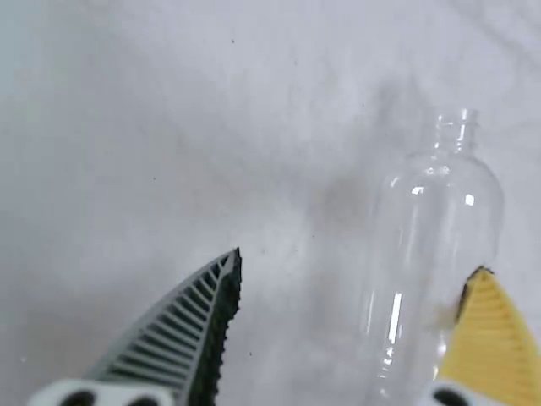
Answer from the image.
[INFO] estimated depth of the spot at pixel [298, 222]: 0.16 metres.
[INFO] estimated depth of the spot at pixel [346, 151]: 0.16 metres.
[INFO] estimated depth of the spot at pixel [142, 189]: 0.17 metres.
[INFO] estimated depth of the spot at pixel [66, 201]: 0.17 metres.
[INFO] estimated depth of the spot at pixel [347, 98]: 0.15 metres.
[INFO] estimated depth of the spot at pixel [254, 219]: 0.16 metres.
